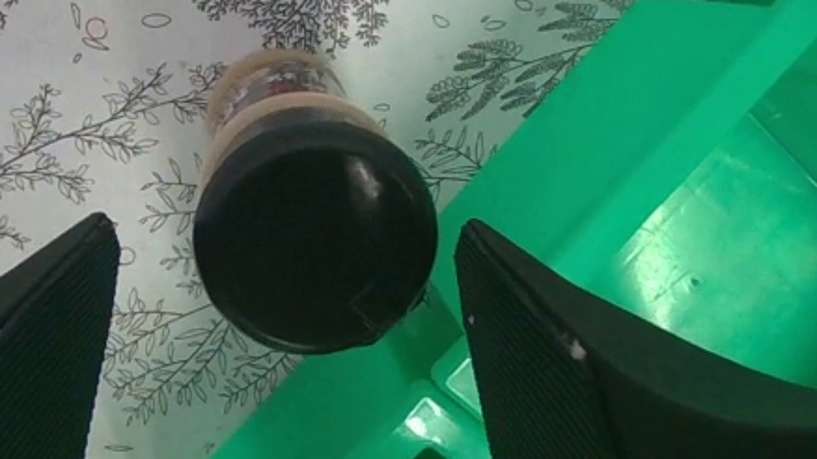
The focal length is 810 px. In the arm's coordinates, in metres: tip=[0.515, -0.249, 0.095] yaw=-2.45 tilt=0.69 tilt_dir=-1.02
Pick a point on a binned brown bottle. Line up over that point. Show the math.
Binned brown bottle: at (316, 224)
Going straight down, the gripper lands at: (289, 226)
Offset right in the picture ≈ 0.003 m
Offset up in the picture ≈ 0.007 m
Picture right, in the arm's axes = (cos(yaw), sin(yaw)) = (cos(-2.45), sin(-2.45)) = (-0.770, -0.638)
Picture up, in the arm's axes = (-sin(yaw), cos(yaw)) = (0.638, -0.770)
Move = offset right * picture right + offset up * picture up = 0.003 * (-0.770, -0.638) + 0.007 * (0.638, -0.770) = (0.002, -0.007) m
Target = tip + move = (0.515, -0.249) + (0.002, -0.007) = (0.517, -0.256) m
Distance to move = sqrt(0.002^2 + (-0.007)^2) = 0.007 m
Lined up to begin with (within 0.02 m)? 0.007 < 0.02, so yes
